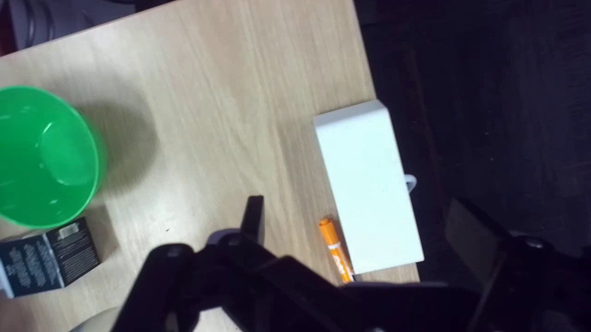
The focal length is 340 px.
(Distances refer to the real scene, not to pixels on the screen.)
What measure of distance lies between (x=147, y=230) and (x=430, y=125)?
94.6 centimetres

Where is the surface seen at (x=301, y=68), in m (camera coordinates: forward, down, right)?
(0.389, -0.114, 0.007)

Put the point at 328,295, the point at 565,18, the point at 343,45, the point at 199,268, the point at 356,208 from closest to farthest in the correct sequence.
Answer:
the point at 328,295, the point at 199,268, the point at 356,208, the point at 343,45, the point at 565,18

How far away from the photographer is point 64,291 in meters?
0.475

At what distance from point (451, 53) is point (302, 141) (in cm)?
89.1

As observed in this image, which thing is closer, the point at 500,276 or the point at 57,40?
the point at 500,276

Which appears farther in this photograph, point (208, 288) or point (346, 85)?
point (346, 85)

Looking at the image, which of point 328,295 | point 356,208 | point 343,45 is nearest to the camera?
point 328,295

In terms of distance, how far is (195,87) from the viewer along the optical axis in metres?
0.401

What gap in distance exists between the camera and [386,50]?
108.2cm

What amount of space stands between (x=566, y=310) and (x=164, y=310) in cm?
12.7

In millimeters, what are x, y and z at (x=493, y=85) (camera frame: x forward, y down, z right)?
(1077, -261, 628)

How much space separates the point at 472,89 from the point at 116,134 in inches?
41.39

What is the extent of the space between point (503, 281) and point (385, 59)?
1092mm

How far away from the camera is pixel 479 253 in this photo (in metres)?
0.133

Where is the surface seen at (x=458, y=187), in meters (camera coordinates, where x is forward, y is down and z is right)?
(1.134, 0.069, 0.546)

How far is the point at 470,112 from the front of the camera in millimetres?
1093

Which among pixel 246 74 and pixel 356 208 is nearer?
pixel 356 208

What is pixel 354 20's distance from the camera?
378 mm

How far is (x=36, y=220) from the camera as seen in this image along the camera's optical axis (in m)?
0.383

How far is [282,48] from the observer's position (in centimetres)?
38.7

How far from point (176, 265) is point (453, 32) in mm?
1187

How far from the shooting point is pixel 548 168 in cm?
110.4
